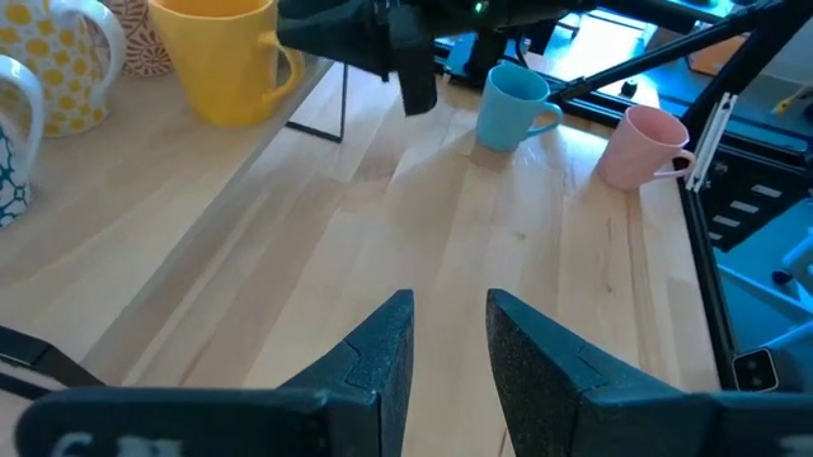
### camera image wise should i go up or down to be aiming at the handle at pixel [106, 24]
Go up to aim at the handle at pixel [106, 24].

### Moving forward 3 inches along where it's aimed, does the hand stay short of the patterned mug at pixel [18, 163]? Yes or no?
yes

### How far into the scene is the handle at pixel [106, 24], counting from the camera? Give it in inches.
Around 10.6 inches.

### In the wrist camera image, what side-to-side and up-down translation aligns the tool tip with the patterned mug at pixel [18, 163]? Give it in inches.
That's 10.0 inches left and 0.4 inches up.

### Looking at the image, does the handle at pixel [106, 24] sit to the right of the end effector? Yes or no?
no

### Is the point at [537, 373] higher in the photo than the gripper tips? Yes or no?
No.

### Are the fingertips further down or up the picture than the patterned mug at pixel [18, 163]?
The fingertips are further down in the picture.

